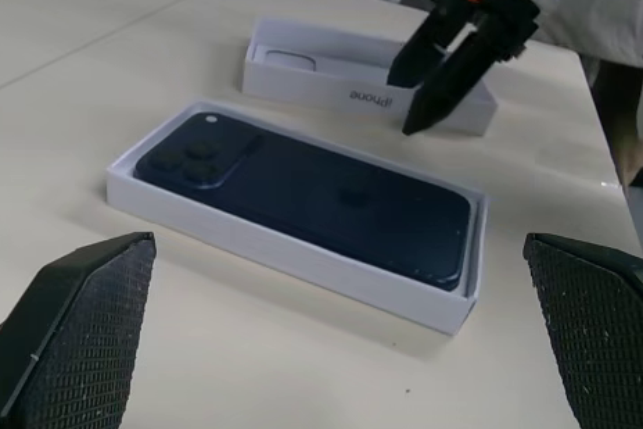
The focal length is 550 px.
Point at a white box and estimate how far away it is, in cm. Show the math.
Location: (263, 253)
Edge pixels: (140, 141), (480, 270)
Span in the image = sqrt((480 - 140)^2 + (270 - 141)^2) = 364 px
Physical span: about 16.7 cm
Distance = focal length * physical span / span in the image = 550 * 16.7 / 364 = 25.2 cm
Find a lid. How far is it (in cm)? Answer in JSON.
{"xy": [331, 81], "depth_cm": 37.0}
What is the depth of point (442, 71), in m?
0.330
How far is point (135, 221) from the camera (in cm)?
24.8
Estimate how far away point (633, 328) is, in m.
0.072
